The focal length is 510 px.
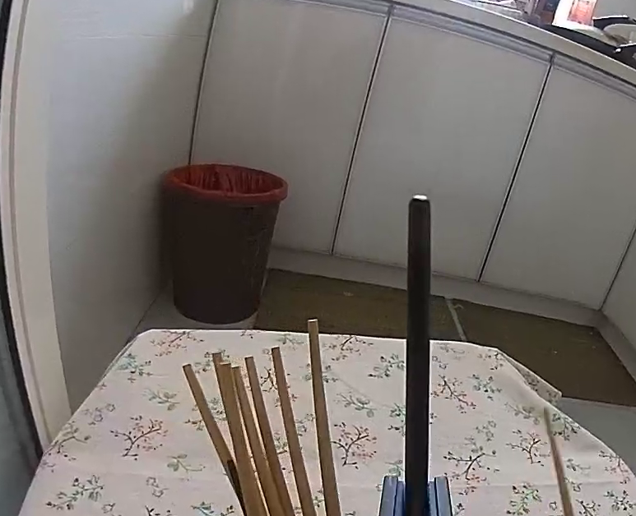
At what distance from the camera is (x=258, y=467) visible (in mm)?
211

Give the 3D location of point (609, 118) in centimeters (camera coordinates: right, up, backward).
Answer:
(71.3, 39.7, -112.2)

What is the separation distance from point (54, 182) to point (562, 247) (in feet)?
3.973

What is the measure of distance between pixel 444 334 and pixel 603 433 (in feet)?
1.496

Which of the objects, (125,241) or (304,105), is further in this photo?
(304,105)

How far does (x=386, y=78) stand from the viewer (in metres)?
1.143

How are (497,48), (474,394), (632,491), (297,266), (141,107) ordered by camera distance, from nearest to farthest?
1. (632,491)
2. (474,394)
3. (141,107)
4. (497,48)
5. (297,266)

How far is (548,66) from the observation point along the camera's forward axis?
1.092m

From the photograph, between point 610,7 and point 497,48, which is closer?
point 497,48

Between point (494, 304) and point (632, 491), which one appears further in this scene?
point (494, 304)

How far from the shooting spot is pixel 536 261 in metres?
1.299

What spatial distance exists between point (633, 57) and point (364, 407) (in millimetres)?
1248

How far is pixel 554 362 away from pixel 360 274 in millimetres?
556

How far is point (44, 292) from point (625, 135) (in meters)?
1.304

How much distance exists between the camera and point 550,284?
52.12 inches

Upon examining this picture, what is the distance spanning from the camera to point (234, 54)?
3.747 ft

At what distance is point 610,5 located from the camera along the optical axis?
146.1 centimetres

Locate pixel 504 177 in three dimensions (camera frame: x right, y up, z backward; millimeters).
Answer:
(457, 218, -1213)

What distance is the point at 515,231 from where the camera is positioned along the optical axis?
126.8 cm

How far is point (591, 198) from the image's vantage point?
1.210 meters

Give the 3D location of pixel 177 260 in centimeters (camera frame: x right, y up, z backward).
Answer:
(-30.9, 0.4, -108.9)

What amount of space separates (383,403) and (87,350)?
0.529 meters

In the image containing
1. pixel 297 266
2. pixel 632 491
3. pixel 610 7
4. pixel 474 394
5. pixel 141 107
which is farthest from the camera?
pixel 610 7
